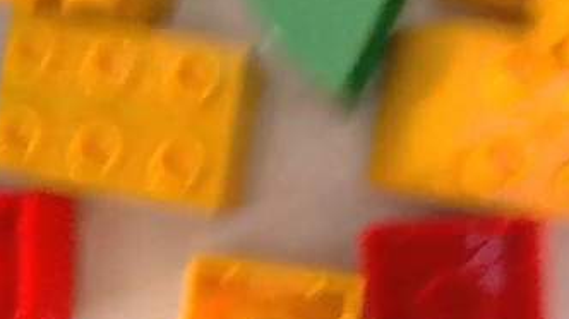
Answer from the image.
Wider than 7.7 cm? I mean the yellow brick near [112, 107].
no
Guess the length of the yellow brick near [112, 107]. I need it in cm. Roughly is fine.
I make the yellow brick near [112, 107] about 5 cm.
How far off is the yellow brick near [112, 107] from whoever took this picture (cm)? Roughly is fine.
That's 13 cm.
